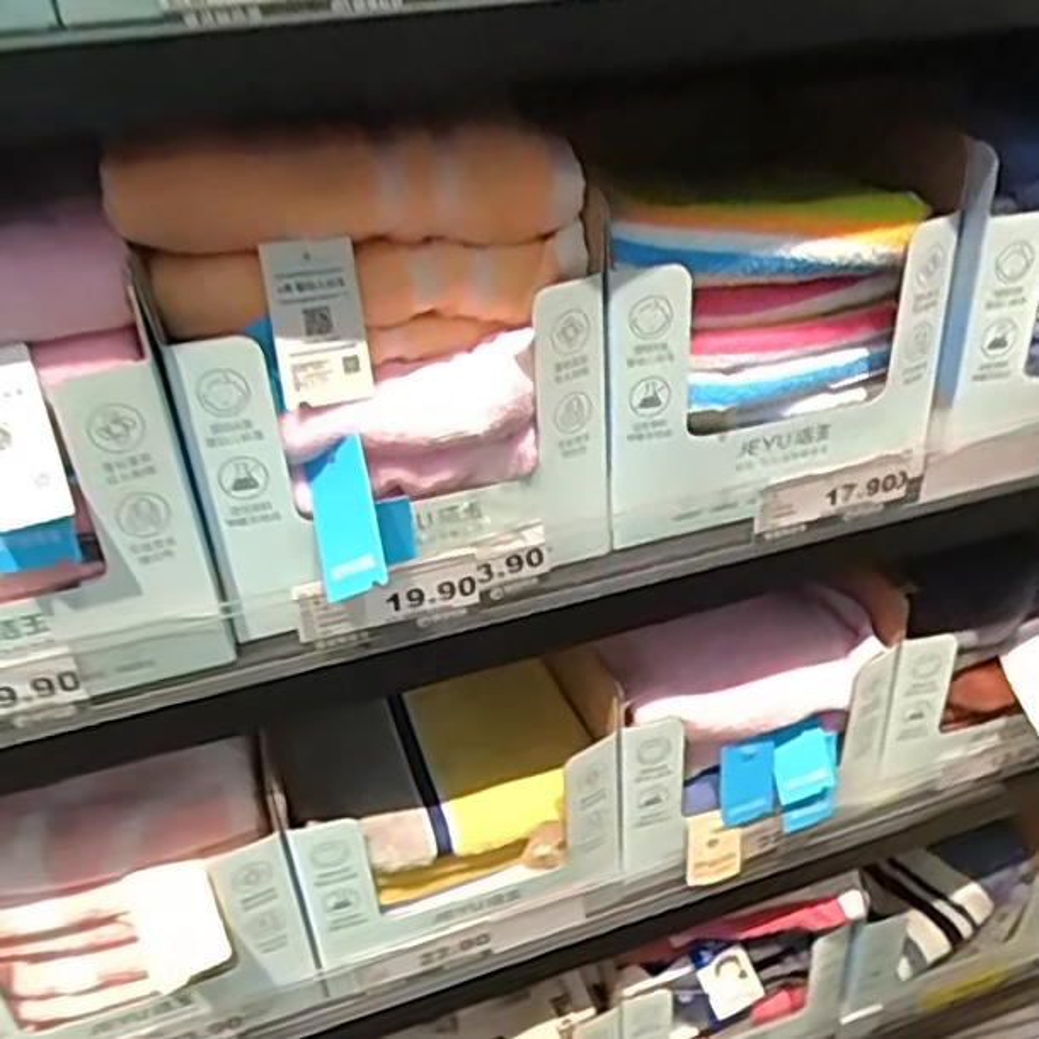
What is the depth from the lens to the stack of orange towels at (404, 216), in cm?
42.0
